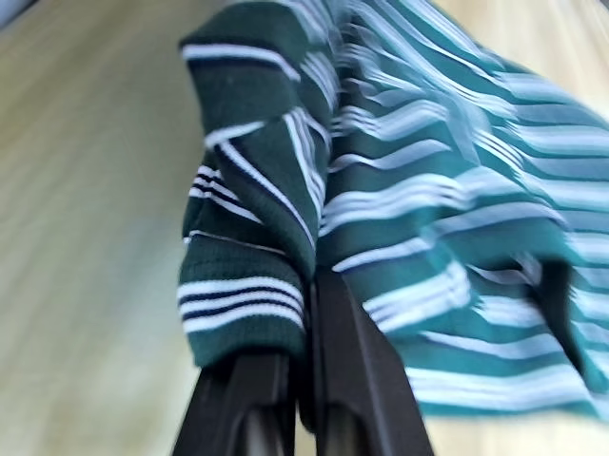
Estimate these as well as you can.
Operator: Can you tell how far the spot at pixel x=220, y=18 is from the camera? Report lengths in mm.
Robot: Close to 92 mm.
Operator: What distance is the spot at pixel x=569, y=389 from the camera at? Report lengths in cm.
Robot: The camera is 11.9 cm from the spot at pixel x=569, y=389.
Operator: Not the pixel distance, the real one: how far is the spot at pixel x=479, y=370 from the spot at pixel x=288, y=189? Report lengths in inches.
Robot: Approximately 4.1 in.
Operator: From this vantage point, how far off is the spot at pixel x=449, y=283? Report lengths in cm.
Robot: About 11.3 cm.
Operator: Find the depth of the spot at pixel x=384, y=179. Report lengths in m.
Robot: I'd say 0.118 m.
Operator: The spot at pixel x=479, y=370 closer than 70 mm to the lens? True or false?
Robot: False.
